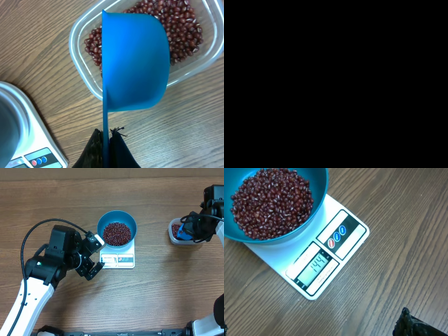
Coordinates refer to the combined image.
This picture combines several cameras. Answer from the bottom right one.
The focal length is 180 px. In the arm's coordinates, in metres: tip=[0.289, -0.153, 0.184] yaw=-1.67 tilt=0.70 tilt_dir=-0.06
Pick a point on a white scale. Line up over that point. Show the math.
White scale: pixel (348, 241)
Going straight down, the gripper lands at: (315, 309)
Offset right in the image ≈ 0.052 m
Offset up in the image ≈ 0.107 m
Image right, in the arm's axes = (cos(yaw), sin(yaw)) = (cos(-1.67), sin(-1.67)) = (-0.099, -0.995)
Image up, in the arm's axes = (-sin(yaw), cos(yaw)) = (0.995, -0.099)
Move = offset right × image right + offset up × image up = 0.052 × (-0.099, -0.995) + 0.107 × (0.995, -0.099) = (0.101, -0.062) m
Target = tip + move = (0.289, -0.153) + (0.101, -0.062) = (0.390, -0.215) m
Length of the move = √(0.101² + (-0.062)²) = 0.119 m
Lined up before the move (within 0.02 m)? 0.119 ≥ 0.02, so no
